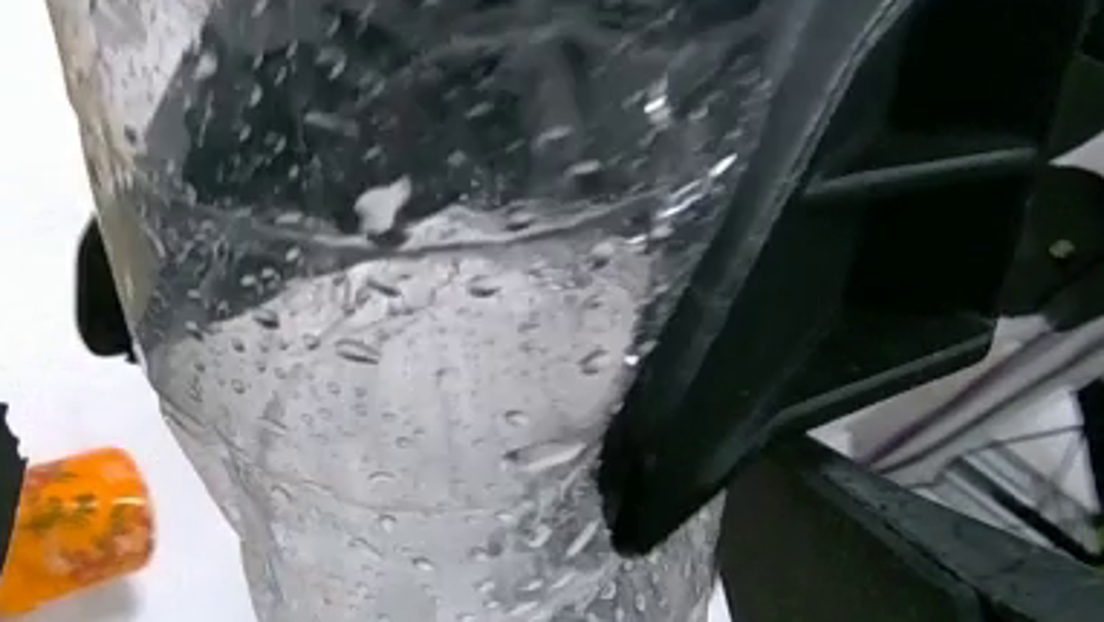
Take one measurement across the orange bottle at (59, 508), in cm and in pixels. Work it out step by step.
Actual span ≈ 5.9 cm
Edges: (49, 465), (80, 588)
Span in the image = √((80 - 49)² + (588 - 465)²) = 127 px
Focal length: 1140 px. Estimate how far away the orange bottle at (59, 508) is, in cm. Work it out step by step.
Depth = focal length · actual span / span in the image = 1140 · 5.9 / 127 = 53.0 cm
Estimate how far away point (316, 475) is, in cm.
9.3
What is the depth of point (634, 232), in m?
0.085
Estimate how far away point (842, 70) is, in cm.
9.3
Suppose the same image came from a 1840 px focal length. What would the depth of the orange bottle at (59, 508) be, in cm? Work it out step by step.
Depth = focal length · actual span / span in the image = 1840 · 5.9 / 127 = 85.5 cm
